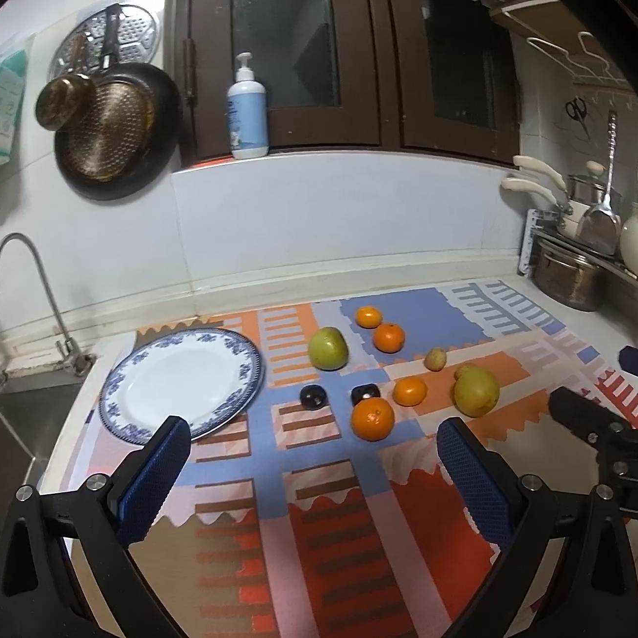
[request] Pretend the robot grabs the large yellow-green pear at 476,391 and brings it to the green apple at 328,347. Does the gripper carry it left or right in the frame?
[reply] Left.
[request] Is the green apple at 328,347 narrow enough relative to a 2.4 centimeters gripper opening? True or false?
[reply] False.
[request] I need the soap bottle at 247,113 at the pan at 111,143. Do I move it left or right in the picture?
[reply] Left.
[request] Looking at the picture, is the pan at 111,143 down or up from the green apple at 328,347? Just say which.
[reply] Up.
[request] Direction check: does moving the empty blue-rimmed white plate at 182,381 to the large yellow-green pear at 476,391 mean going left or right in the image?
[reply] Right.
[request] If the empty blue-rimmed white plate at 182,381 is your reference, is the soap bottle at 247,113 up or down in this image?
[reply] Up.
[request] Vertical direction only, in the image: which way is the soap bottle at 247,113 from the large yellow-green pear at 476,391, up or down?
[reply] Up.
